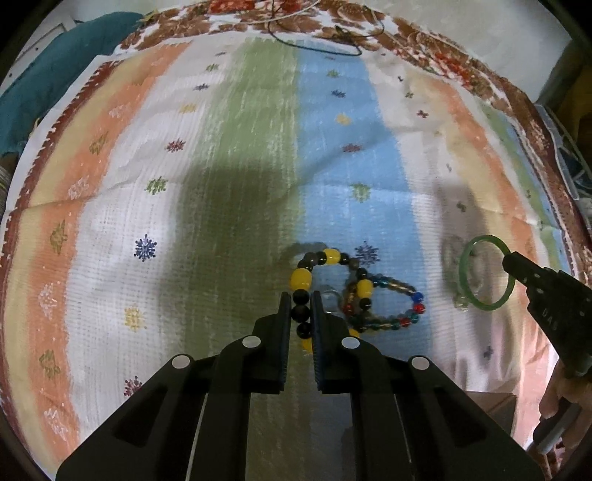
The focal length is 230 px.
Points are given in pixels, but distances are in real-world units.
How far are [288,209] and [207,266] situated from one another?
8.0 cm

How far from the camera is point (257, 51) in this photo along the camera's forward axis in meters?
0.286

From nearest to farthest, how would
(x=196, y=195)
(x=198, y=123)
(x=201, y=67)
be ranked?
(x=196, y=195) → (x=198, y=123) → (x=201, y=67)

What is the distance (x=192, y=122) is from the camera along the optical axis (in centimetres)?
20.8

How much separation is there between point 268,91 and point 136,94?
0.690 ft

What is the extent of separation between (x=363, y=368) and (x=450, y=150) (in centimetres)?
33.1

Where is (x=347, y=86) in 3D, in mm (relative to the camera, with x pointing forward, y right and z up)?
(274, 71, 234)

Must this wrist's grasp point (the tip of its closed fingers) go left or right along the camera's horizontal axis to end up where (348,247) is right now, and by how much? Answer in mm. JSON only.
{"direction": "right", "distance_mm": 40}

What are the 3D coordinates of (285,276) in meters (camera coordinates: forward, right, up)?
(0.168, -0.011, -0.024)

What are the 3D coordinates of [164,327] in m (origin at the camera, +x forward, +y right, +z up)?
(0.135, -0.098, -0.060)

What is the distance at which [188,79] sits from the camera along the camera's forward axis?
0.237m

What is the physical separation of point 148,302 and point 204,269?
0.053 metres

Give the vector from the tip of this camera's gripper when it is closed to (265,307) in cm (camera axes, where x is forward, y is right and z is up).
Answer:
(2.6, -2.4, -1.0)

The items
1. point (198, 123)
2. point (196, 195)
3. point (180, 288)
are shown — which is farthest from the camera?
point (198, 123)

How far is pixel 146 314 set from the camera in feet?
0.445

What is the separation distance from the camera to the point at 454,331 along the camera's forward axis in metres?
0.167

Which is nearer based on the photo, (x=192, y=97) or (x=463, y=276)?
(x=463, y=276)

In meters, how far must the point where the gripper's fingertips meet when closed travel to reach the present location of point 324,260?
0.047

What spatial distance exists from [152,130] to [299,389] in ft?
0.965

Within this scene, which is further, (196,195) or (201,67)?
(201,67)

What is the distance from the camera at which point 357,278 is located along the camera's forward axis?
175 millimetres

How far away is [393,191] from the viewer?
209 millimetres

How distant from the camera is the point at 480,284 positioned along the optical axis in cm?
18.8

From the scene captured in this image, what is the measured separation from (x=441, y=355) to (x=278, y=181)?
21.7cm

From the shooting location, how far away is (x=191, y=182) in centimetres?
18.1

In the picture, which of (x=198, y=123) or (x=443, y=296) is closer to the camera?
(x=443, y=296)

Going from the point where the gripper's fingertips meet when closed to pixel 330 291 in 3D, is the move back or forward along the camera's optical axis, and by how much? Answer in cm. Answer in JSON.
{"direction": "forward", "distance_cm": 3.8}
